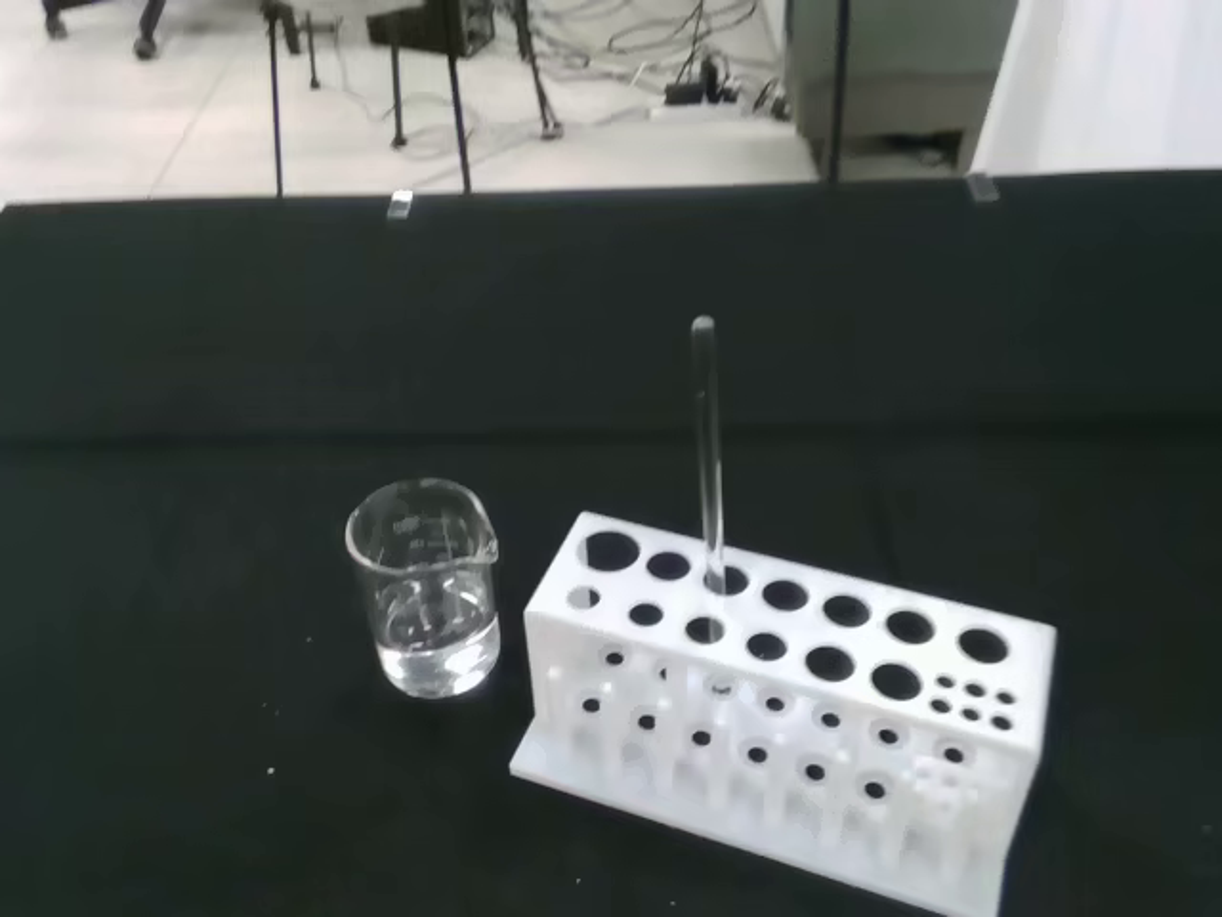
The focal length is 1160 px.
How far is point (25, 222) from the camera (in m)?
0.99
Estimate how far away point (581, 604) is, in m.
0.55
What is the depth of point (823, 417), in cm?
76.9
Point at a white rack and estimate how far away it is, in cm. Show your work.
Location: (783, 719)
Endpoints: (528, 648), (1031, 779)
Span in pixels = √((1031 − 528)² + (779 − 648)²) = 520 px
True span ≈ 22.6 cm
Distance = focal length × true span ÷ span in pixels = 1160 × 22.6 ÷ 520 = 50.4 cm
